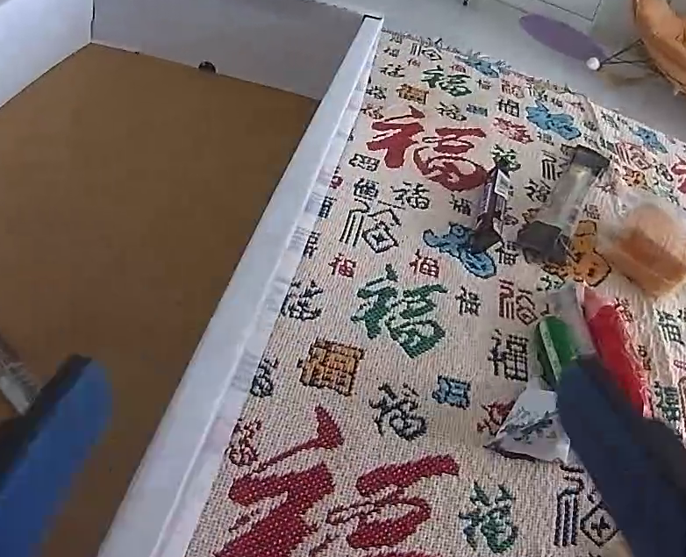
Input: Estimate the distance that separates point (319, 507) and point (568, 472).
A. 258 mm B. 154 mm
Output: B
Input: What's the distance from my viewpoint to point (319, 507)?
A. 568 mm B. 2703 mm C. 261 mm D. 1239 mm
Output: C
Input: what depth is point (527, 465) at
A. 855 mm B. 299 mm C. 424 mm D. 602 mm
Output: B
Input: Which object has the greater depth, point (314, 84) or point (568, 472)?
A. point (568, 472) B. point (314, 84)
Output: B
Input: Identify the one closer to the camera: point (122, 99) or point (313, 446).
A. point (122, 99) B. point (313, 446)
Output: B
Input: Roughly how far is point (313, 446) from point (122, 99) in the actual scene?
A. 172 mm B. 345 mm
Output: B
